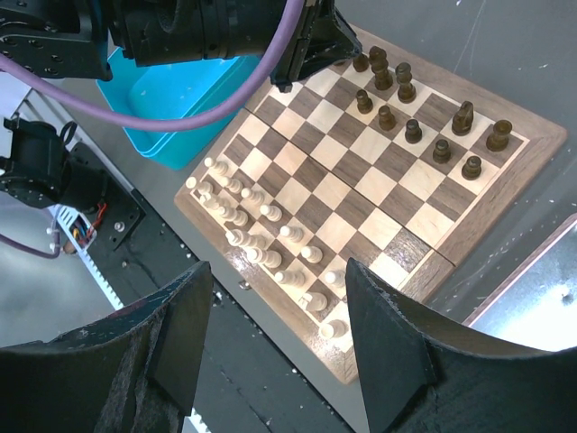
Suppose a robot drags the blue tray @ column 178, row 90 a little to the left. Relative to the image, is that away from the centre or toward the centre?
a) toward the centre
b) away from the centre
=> b)
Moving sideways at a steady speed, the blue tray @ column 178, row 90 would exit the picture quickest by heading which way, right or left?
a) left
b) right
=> a)
